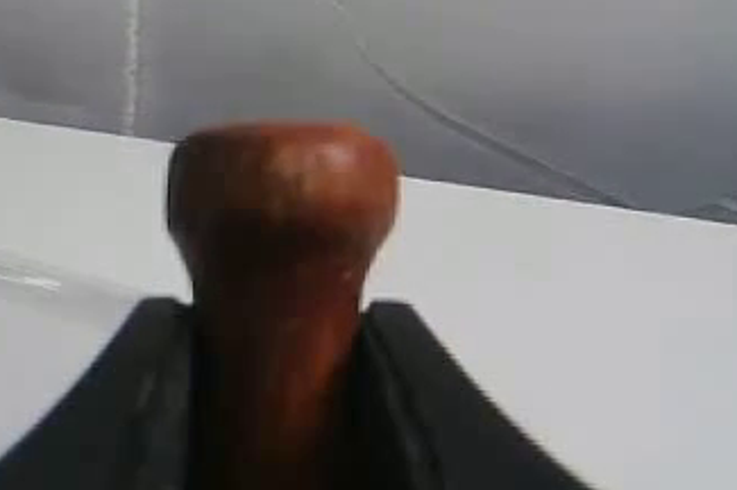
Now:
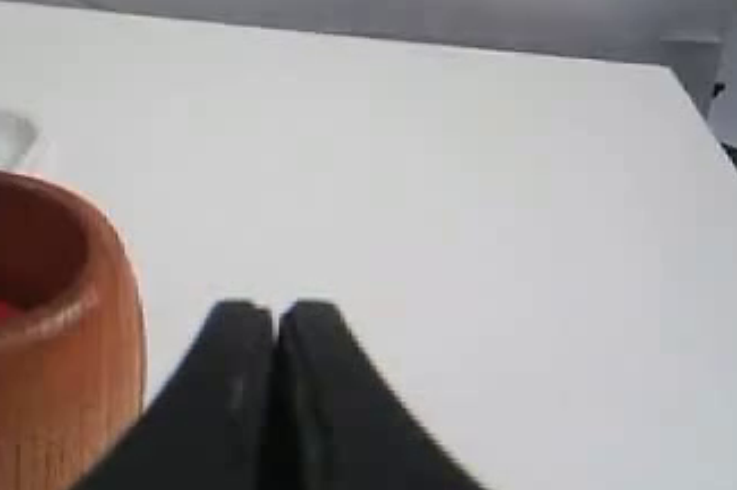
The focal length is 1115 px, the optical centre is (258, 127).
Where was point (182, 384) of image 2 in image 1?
on the gripper
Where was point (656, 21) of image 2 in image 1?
out of view
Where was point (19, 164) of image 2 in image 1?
hidden
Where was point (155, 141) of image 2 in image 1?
[613, 438]
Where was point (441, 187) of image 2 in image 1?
out of view
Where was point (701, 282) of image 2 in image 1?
out of view
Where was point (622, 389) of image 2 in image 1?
out of view
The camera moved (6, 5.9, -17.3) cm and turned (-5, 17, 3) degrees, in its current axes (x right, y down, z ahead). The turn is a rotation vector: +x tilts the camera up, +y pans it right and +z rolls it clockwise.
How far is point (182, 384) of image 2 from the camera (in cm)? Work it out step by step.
In image 1: it moves with the camera, so can't triangulate
Depth by eye ≈ 9.5 cm
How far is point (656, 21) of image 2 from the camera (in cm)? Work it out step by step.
In image 1: out of view, so can't triangulate
Depth by eye ≈ 76.2 cm
